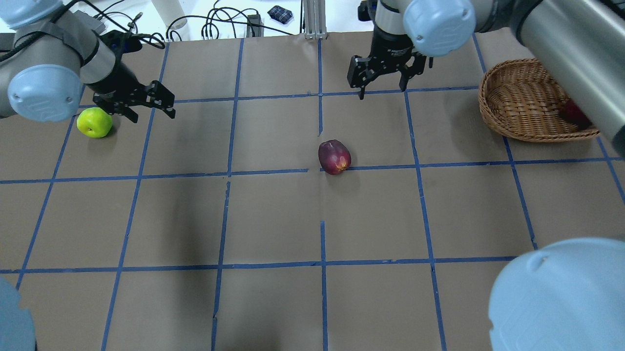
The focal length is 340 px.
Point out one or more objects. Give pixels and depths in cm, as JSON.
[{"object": "aluminium frame post", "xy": [314, 20], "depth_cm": 100.0}]
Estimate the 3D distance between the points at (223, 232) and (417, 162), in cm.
51.7
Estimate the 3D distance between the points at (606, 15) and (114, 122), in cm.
107.5
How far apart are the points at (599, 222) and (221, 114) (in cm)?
99.1
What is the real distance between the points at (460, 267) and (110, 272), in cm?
80.8
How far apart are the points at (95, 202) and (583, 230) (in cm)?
118.6
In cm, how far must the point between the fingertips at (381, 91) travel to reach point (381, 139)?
20.6
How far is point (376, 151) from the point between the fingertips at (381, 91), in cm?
20.8
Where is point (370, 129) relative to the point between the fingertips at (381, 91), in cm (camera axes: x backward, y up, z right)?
-20.3, -5.4, 1.2
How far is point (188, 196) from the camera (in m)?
0.874
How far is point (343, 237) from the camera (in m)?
0.806
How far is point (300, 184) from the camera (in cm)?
87.3
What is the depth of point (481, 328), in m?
0.715
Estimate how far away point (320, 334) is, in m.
0.721
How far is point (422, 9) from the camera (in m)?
0.403
